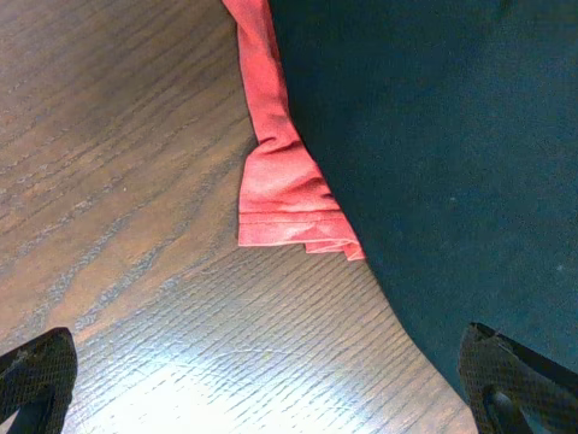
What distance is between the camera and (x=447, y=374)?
0.247 m

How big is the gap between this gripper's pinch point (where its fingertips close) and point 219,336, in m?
0.132

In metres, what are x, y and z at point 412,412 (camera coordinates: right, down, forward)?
(0.075, 0.120, 0.243)

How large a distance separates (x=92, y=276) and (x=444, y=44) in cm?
24.6

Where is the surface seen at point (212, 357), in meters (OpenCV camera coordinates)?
(-0.043, 0.079, 0.218)

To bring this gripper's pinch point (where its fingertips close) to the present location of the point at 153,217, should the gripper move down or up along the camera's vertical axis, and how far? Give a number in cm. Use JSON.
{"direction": "up", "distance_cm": 3.4}

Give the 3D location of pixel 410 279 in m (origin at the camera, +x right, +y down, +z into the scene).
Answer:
(0.073, 0.037, 0.240)

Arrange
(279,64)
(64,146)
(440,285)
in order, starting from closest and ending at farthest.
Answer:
(64,146) → (279,64) → (440,285)

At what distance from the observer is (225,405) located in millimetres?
219

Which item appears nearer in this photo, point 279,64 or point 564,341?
point 279,64

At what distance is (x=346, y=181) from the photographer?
22.9 cm

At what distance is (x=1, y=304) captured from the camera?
0.195 meters

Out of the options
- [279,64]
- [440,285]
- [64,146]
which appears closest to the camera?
[64,146]

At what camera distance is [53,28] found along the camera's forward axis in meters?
0.199

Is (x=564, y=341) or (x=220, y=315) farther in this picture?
(x=564, y=341)

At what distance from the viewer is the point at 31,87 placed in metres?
0.197

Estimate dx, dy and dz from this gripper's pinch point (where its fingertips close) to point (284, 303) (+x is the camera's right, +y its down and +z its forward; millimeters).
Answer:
(4, 15, 132)

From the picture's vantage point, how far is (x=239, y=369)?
8.69 inches

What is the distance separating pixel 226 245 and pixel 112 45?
0.415 feet

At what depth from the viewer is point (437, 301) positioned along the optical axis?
24.4cm

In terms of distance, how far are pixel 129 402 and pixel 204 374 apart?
0.043 m

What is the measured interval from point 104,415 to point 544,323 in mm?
271

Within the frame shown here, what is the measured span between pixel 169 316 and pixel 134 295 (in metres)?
0.022

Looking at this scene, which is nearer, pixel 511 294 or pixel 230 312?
pixel 230 312

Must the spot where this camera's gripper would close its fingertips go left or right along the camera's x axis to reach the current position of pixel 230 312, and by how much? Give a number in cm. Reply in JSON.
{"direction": "left", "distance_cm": 2.7}

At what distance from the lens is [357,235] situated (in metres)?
0.233

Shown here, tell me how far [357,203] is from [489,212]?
8.7cm
